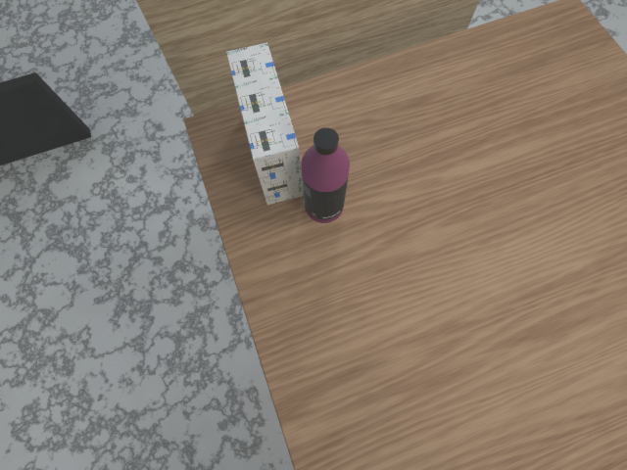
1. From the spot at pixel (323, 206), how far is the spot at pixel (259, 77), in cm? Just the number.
20.4
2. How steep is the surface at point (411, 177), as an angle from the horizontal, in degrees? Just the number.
0
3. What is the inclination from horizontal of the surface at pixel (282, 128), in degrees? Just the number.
0
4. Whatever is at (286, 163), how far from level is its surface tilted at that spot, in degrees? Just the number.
90
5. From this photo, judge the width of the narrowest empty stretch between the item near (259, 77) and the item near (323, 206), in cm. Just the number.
0.6
